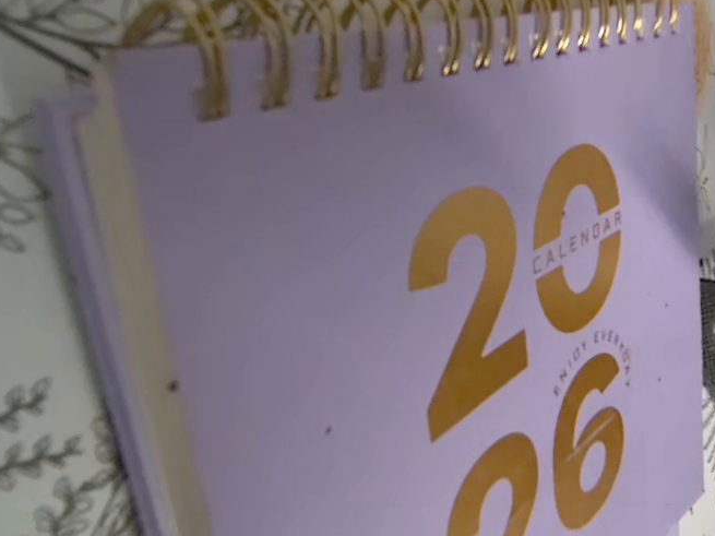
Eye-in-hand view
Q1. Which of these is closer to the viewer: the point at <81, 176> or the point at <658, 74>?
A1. The point at <81, 176>.

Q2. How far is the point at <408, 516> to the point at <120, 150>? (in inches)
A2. 2.8 inches.

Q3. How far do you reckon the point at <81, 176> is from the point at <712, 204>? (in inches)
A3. 8.2 inches.

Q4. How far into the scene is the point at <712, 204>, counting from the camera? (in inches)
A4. 9.1 inches.

